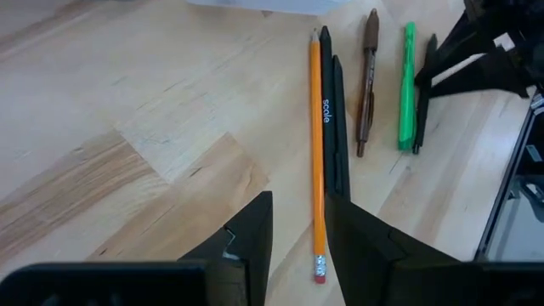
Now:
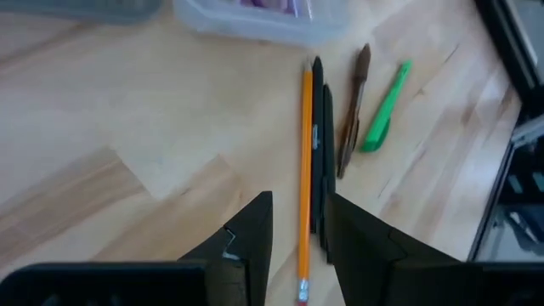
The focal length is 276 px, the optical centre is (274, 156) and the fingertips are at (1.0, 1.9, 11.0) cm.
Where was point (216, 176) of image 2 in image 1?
[226, 155]
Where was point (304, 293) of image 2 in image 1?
[322, 268]
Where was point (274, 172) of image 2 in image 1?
[285, 147]
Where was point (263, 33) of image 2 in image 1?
[264, 5]
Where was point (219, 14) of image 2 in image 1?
out of view
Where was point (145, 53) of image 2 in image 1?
[145, 31]
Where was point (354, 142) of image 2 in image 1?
[370, 118]
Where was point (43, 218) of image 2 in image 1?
[55, 203]
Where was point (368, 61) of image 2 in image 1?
[377, 28]
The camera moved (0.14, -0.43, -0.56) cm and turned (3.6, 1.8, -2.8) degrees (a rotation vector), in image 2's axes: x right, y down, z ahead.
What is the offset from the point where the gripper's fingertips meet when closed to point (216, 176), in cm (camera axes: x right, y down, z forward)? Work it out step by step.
In image 1: (226, 155)
Lens distortion: small
Corrected for the turn = (226, 155) rotated by (-3.6, -1.8, 2.8) degrees = (217, 170)
Shift in y = 170 - 176 = -6 px, too small to triangulate
Depth ≈ 17.5 cm
Right of the camera = (x - centre x) × depth / focal length = (216 - 274) × 17.5 / 276 = -3.7 cm
Down from the camera = (y - centre y) × depth / focal length = (176 - 156) × 17.5 / 276 = 1.3 cm
From the fingertips = (right, down, depth) - fingertips = (-3.7, 1.3, 17.5) - (1.0, 1.9, 11.0) = (-4.7, -0.6, 6.5) cm
If I closed now, would that point be between the fingertips? no
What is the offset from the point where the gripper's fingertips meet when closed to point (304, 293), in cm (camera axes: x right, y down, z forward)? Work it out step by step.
In image 1: (322, 268)
Lens distortion: small
Corrected for the turn = (322, 268) rotated by (-3.6, -1.8, 2.8) degrees = (308, 290)
Shift in x = 308 - 304 = 4 px, too small to triangulate
Depth ≈ 19.1 cm
Right of the camera = (x - centre x) × depth / focal length = (304 - 274) × 19.1 / 276 = 2.1 cm
Down from the camera = (y - centre y) × depth / focal length = (293 - 156) × 19.1 / 276 = 9.5 cm
From the fingertips = (right, down, depth) - fingertips = (2.1, 9.5, 19.1) - (1.0, 1.9, 11.0) = (1.1, 7.6, 8.1) cm
If I closed now, would that point be between the fingertips? no
